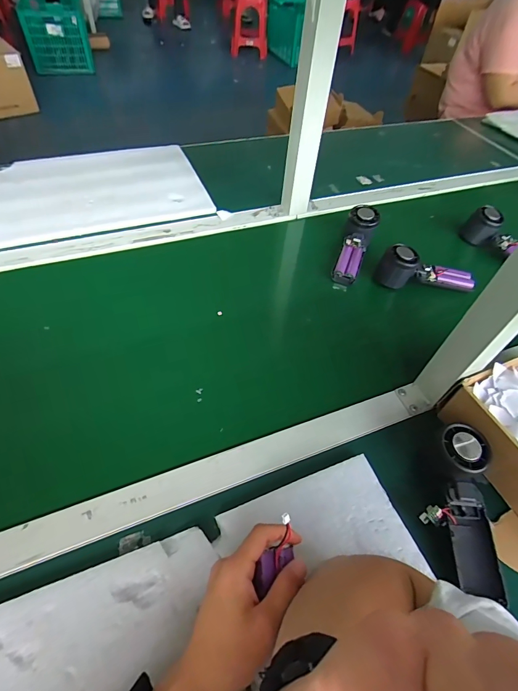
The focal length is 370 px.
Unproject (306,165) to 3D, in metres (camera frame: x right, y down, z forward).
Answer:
(0.083, -0.313, 0.637)

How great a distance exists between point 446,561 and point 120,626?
0.996ft

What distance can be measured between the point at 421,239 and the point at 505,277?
62.9 cm

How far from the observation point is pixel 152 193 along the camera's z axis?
2.379ft

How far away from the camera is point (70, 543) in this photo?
0.356 m

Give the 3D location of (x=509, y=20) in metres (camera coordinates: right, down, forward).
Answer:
(0.803, -1.041, 1.174)

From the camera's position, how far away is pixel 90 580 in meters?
0.333

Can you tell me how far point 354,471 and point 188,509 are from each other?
0.606 ft

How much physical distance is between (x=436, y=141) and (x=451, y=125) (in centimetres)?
7.8

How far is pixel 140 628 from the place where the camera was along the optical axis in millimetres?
314

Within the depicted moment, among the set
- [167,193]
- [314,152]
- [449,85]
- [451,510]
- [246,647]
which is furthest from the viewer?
[449,85]

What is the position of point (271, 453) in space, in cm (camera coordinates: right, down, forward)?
(1.5, 12.5, 42.4)

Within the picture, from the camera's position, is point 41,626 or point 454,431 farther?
point 454,431

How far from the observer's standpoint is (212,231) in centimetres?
68.1

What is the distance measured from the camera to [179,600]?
0.328m

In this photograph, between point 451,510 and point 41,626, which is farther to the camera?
point 451,510

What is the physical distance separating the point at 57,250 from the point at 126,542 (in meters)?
0.475

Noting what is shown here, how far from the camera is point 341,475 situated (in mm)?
402

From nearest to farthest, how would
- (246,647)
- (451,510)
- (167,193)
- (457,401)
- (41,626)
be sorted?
1. (246,647)
2. (41,626)
3. (451,510)
4. (457,401)
5. (167,193)

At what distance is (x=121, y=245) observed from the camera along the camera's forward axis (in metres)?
0.623

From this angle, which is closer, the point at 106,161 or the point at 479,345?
the point at 479,345

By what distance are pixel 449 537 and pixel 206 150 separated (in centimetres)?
99.2

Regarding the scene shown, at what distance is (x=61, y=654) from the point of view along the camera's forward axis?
299 millimetres
